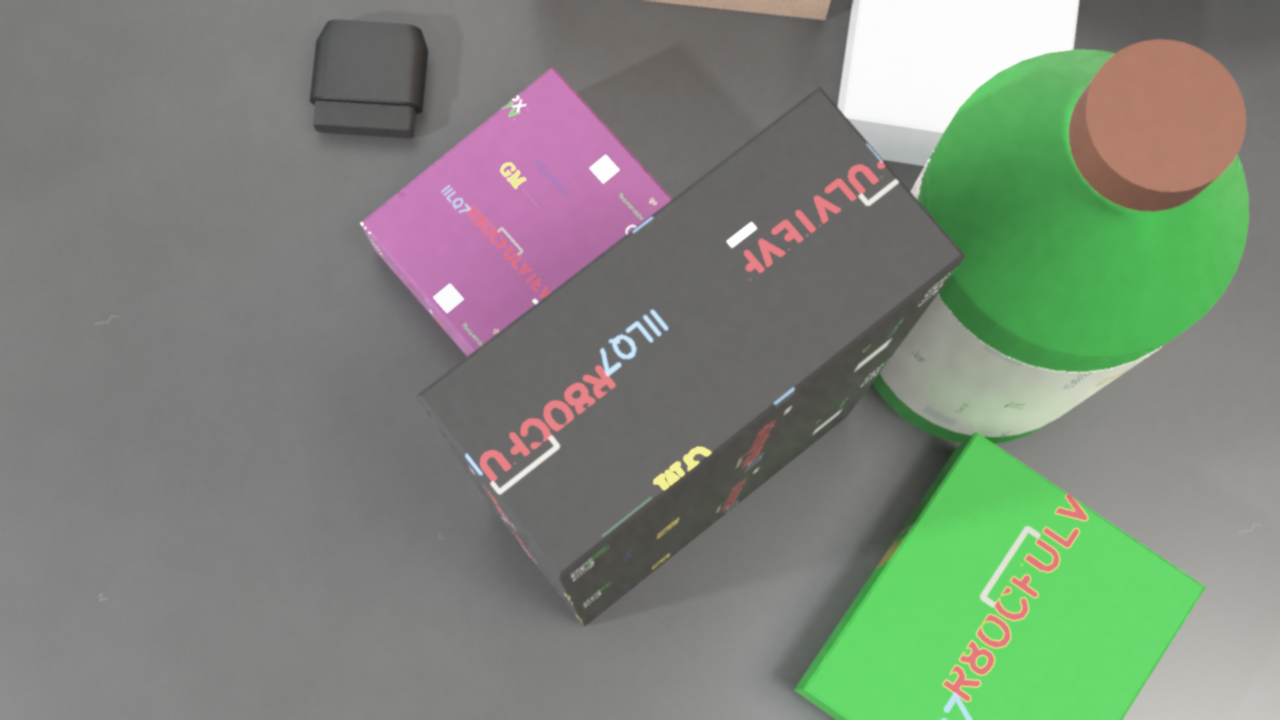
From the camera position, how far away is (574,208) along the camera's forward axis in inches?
18.69

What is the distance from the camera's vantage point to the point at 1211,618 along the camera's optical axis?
1.585ft

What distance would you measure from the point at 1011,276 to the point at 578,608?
126 mm

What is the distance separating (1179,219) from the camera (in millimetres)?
344

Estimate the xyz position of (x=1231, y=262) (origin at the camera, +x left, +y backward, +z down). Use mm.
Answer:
(-127, -370, -21)

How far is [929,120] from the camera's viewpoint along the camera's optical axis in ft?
1.570

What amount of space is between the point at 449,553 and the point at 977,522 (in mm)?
146

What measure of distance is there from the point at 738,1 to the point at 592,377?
22.9 centimetres

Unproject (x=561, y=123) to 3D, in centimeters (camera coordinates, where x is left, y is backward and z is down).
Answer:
(2.2, -48.0, -6.6)

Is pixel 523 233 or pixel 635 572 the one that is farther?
pixel 523 233

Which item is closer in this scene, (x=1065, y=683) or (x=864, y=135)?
(x=1065, y=683)

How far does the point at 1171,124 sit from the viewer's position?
322mm

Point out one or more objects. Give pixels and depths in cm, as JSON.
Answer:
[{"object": "plug", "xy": [368, 78], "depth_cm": 50.1}, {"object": "box", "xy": [1002, 607], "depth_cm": 45.5}]

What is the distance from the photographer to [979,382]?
1.371ft

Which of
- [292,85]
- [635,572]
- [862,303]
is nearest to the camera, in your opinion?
[862,303]

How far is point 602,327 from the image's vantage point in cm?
31.5

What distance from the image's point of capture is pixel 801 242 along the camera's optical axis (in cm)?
31.9

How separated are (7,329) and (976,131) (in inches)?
11.32
